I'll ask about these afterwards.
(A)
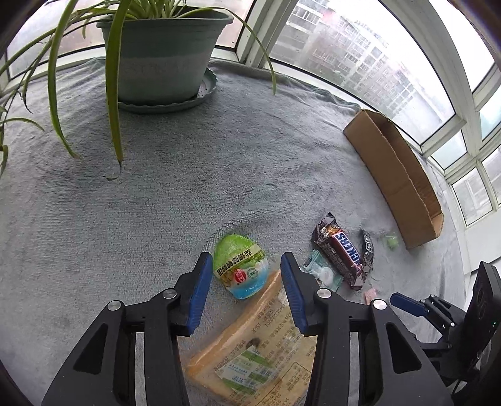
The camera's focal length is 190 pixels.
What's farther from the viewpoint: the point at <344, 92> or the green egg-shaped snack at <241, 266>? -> The point at <344, 92>
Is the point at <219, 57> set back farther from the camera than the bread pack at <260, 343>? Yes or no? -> Yes
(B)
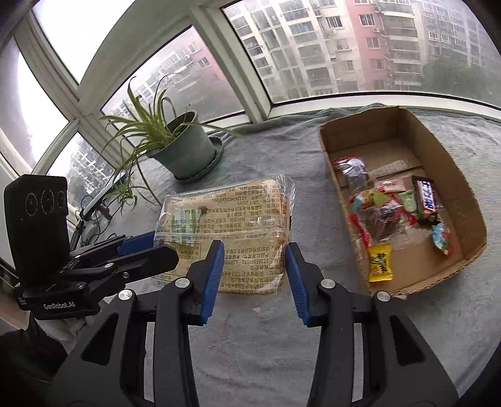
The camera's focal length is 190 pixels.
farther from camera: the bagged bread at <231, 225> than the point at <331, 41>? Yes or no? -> No
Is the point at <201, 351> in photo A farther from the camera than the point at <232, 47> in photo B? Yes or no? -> No
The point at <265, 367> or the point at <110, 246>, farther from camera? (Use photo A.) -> The point at <110, 246>
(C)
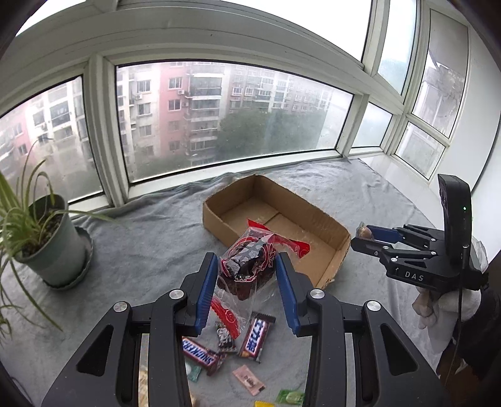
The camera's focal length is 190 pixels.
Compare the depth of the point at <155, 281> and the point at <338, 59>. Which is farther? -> The point at <338, 59>
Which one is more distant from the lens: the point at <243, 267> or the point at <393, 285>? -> The point at <393, 285>
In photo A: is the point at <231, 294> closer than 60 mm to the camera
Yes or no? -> No
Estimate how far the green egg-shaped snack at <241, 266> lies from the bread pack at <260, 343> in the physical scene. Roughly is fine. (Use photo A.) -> About 52 mm
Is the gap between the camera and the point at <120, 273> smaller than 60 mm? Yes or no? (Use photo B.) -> No
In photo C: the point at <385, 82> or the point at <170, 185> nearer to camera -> The point at <170, 185>
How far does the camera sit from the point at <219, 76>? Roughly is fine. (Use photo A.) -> About 255 mm
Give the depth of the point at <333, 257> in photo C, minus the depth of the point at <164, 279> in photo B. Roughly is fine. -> 219 mm
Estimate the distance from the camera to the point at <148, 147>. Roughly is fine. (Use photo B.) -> About 380 mm
